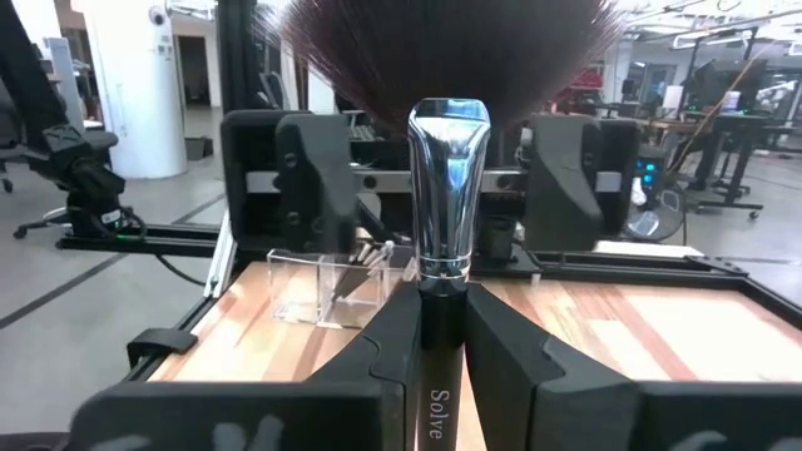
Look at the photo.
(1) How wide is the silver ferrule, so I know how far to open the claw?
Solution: 15 mm
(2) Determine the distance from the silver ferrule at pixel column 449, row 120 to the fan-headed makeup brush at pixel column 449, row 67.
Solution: 18 mm
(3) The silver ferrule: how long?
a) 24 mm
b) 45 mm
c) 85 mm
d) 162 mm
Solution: b
